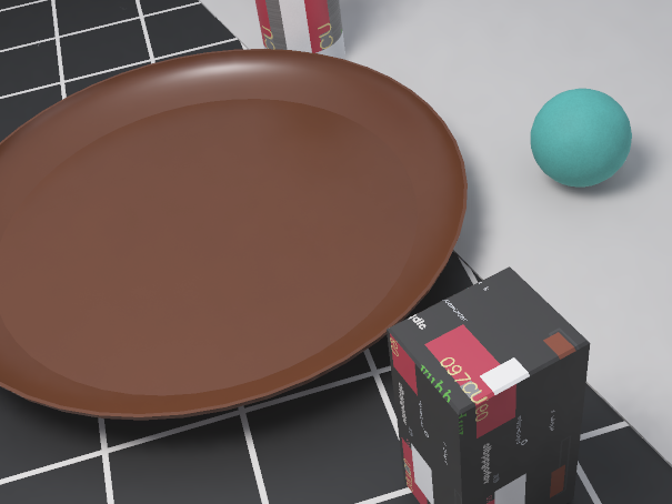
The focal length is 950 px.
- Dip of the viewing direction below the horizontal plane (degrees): 44 deg
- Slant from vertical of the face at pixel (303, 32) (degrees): 0 deg
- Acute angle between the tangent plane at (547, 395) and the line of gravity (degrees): 0 deg
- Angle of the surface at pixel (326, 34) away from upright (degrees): 0 deg
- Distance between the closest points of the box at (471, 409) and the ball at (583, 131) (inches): 4.7 inches
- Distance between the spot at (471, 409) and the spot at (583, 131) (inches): 7.2 inches
